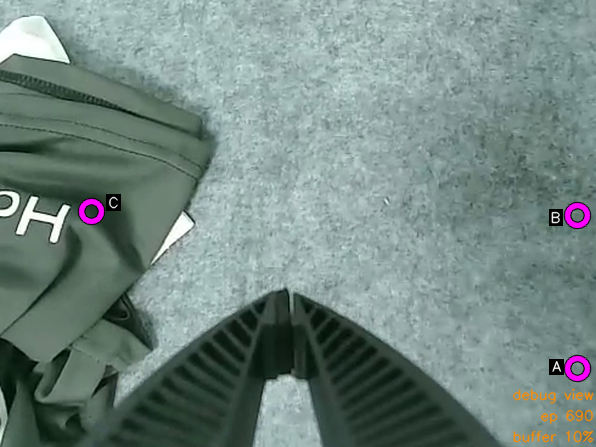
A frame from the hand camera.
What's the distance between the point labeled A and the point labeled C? 23.0 cm.
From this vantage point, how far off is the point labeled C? 25.7 cm.
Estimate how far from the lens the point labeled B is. 24.7 cm.
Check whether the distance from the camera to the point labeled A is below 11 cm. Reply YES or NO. NO.
